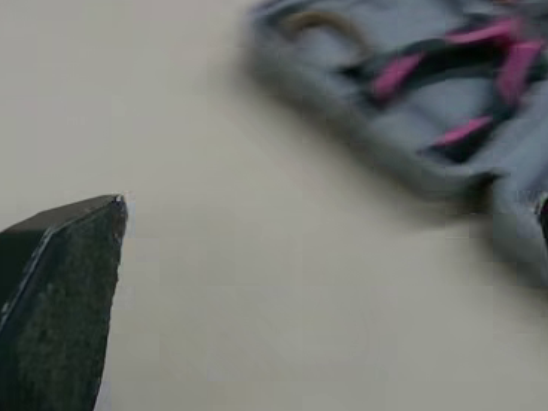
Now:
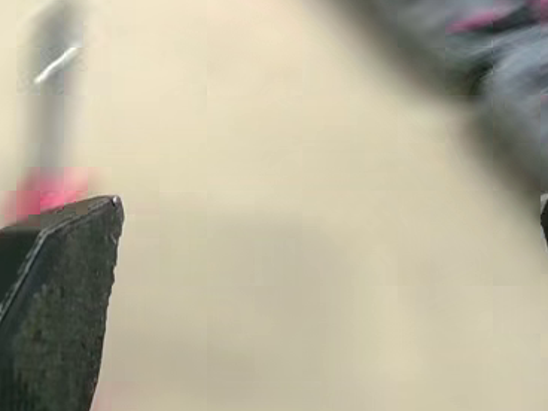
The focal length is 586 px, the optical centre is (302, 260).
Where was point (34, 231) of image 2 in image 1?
on the gripper
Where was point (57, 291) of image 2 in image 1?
on the gripper
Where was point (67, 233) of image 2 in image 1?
on the gripper
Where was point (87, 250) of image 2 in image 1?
on the gripper
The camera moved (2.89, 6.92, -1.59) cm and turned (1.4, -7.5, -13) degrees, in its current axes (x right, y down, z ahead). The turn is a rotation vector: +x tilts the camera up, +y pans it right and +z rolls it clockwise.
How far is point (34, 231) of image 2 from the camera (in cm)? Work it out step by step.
Match in image 1: it moves with the camera, so can't triangulate
Depth: about 7.0 cm
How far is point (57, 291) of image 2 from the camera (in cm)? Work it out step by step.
Match in image 1: it moves with the camera, so can't triangulate
Depth: about 6.9 cm
